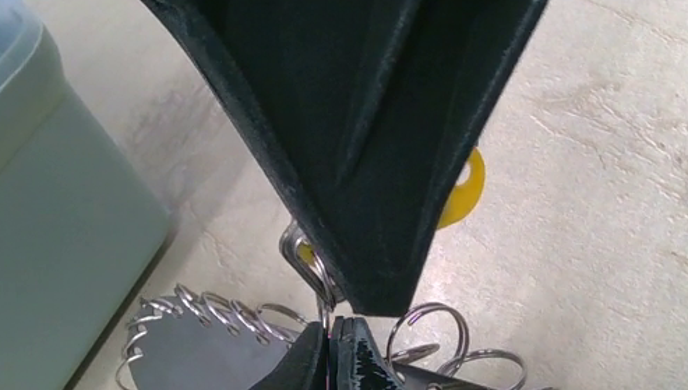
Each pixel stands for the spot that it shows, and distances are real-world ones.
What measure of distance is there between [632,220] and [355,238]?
13.1 centimetres

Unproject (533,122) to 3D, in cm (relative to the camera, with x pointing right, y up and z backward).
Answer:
(7.9, 3.0, -24.9)

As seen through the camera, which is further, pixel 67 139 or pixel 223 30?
pixel 67 139

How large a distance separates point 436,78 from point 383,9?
0.058 ft

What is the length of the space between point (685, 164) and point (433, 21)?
0.496 feet

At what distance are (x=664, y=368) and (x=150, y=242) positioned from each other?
206 millimetres

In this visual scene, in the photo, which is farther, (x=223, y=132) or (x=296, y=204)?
(x=223, y=132)

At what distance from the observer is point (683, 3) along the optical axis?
0.260 meters

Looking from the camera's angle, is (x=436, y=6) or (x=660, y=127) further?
(x=660, y=127)

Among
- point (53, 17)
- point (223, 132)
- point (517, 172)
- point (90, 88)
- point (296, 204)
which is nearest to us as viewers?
point (296, 204)

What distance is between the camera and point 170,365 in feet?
0.608

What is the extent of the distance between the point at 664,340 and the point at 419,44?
13.3cm

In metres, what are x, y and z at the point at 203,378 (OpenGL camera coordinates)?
(-0.043, -0.056, -0.182)

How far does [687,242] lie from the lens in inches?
7.73

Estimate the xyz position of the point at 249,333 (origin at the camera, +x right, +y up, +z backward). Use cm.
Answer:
(-2.8, -4.1, -17.7)

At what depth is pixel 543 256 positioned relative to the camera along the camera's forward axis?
211 mm

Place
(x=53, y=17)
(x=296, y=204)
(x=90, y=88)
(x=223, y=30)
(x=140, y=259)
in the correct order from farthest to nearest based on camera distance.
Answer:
(x=53, y=17) > (x=90, y=88) > (x=140, y=259) > (x=296, y=204) > (x=223, y=30)

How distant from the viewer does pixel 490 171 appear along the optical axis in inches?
9.52

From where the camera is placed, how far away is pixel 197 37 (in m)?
0.095

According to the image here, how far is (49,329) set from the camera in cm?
22.8

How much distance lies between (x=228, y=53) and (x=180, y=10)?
0.010 metres

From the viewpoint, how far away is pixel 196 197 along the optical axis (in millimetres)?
291

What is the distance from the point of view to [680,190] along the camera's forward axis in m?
0.208
